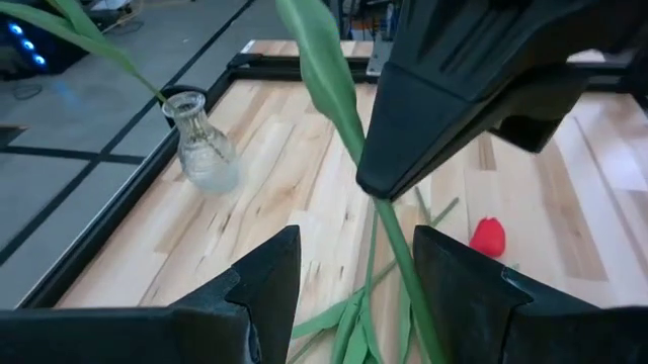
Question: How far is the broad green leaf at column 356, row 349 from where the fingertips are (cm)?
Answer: 23.0 centimetres

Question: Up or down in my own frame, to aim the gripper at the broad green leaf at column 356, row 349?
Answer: down

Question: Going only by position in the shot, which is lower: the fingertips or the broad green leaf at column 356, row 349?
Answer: the broad green leaf at column 356, row 349

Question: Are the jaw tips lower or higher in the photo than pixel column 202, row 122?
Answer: lower

